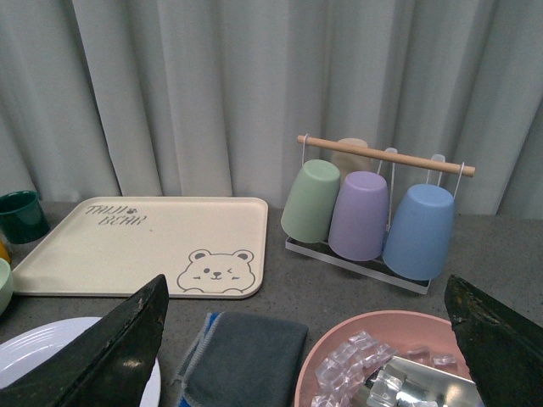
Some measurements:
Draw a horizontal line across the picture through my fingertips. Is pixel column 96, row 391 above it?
No.

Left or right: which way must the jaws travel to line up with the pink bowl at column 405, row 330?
Easy: right.

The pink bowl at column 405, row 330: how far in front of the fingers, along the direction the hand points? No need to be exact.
Approximately 15 cm.

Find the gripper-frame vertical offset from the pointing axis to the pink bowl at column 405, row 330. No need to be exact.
Go 20 cm down.

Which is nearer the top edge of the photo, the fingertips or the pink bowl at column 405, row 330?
The fingertips are closer to the top edge than the pink bowl at column 405, row 330.

